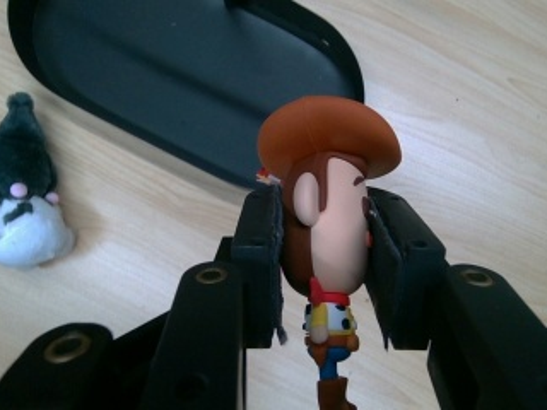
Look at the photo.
Depth-wise, which is further back, the surface at (417, 250) or the surface at (436, 152)?
the surface at (436, 152)

For this photo, is the surface at (265, 67) or the surface at (412, 318) closer to the camera?
the surface at (412, 318)

i need the depth for the surface at (532, 163)
around 321 mm

How far does the camera sit from the surface at (306, 202)?
around 91 mm

What distance is the surface at (310, 79) from the camera at?
around 322 mm

Estimate the distance that separates the surface at (265, 67) and the surface at (532, 163).
around 253 mm

